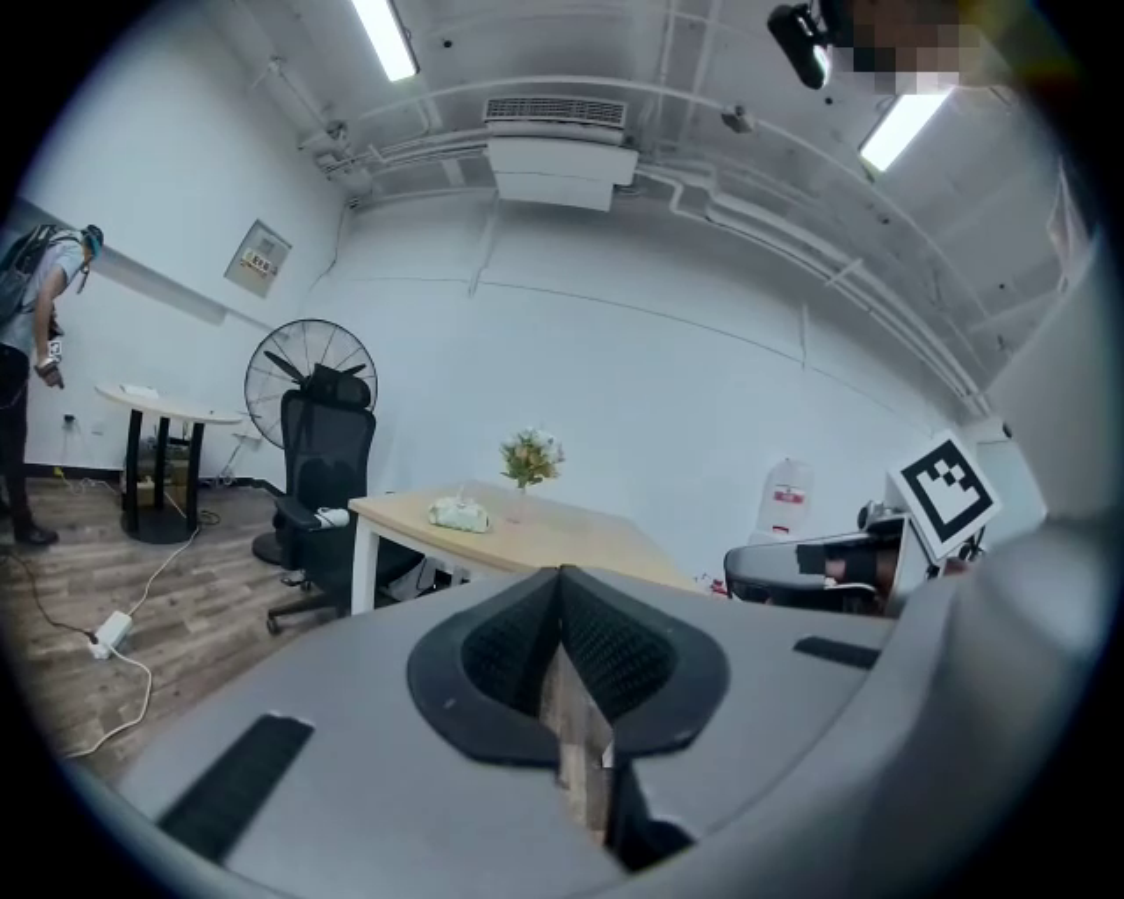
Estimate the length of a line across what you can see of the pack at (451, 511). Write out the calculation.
Real size: about 16.7 cm
Edges: (429, 507), (489, 518)
Size in the image = sqrt((489 - 429)^2 + (518 - 507)^2) = 61 px
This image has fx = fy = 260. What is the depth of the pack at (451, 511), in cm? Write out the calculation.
Depth = focal length * real size / size in the image = 260 * 16.7 / 61 = 71.2 cm
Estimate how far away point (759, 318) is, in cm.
164.4
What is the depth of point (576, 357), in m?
1.657
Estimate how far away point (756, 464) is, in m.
1.557
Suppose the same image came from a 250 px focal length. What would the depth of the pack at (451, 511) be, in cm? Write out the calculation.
Depth = focal length * real size / size in the image = 250 * 16.7 / 61 = 68.4 cm
